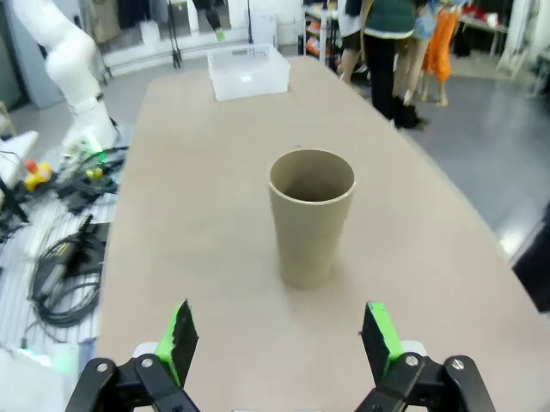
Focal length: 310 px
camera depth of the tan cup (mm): 346
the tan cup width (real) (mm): 69
